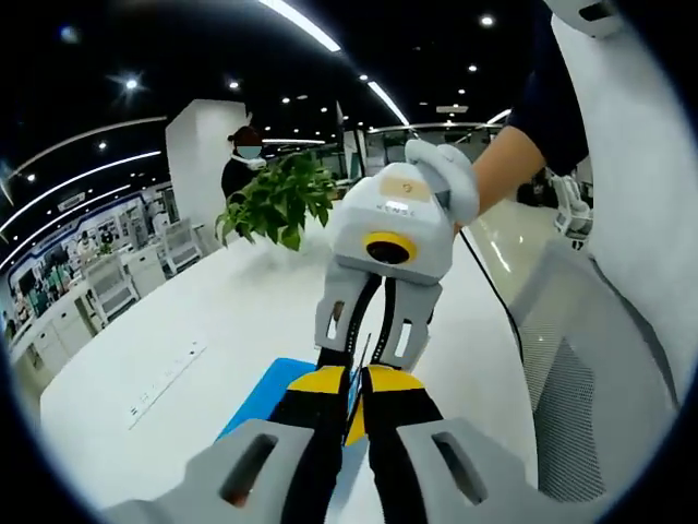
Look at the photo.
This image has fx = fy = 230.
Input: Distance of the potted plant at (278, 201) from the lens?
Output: I'd estimate 56.8cm.
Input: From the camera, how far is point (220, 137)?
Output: Estimated at 255.1cm.
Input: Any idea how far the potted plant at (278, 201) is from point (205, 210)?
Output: ~279.0cm
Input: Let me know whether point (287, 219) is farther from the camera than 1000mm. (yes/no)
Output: No
